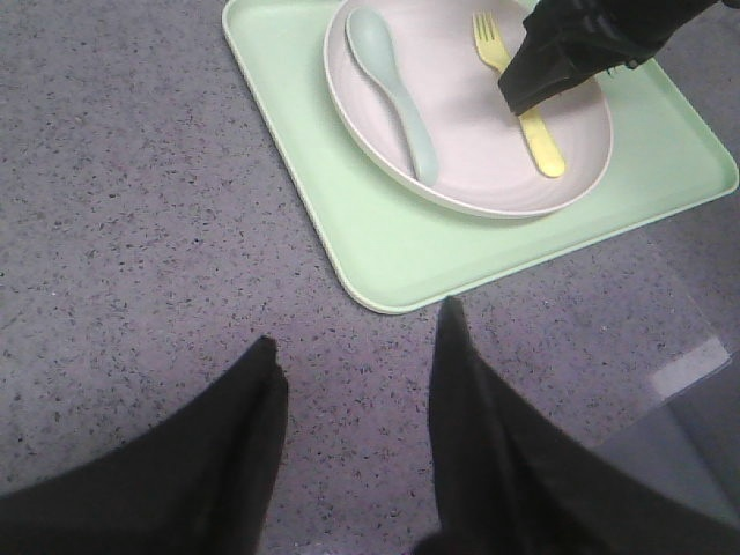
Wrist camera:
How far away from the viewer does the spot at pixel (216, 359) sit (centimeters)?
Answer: approx. 30.0 cm
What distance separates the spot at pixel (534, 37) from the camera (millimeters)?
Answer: approx. 369 mm
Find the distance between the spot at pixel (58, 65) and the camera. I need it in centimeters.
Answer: approx. 35.9 cm
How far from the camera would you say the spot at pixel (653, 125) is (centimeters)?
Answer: approx. 49.7 cm
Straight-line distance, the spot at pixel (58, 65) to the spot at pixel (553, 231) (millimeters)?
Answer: approx. 346 mm
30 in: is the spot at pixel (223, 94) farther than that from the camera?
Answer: no
